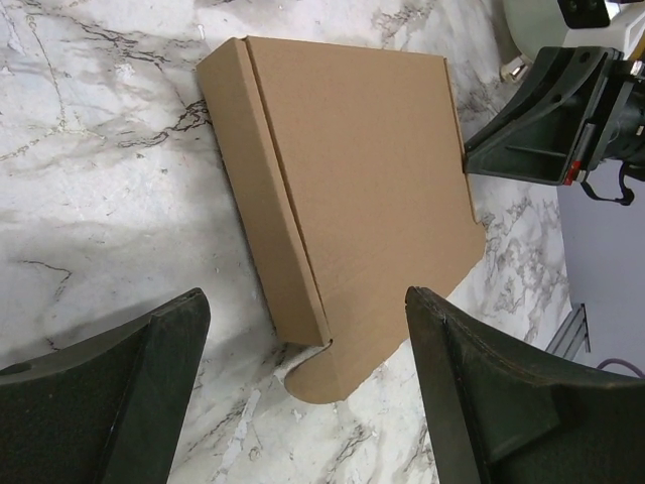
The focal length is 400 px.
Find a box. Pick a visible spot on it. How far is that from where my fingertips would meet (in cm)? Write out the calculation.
Where the fingertips would meet: pixel (307, 296), depth ≈ 14.9 cm
Box: pixel (339, 140), depth ≈ 19.0 cm
Forward = object depth − fingertip depth = 19.0 − 14.9 = 4.1 cm
Right of the fingertips ≈ 1.3 cm
Down from the fingertips ≈ -7.0 cm
Straight-line distance = √(forward² + right² + down²) = √(4.1² + 1.3² + (-7.0)²) = 8.2 cm
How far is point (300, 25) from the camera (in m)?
0.23
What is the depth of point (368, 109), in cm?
21.0
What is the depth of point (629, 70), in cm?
27.4
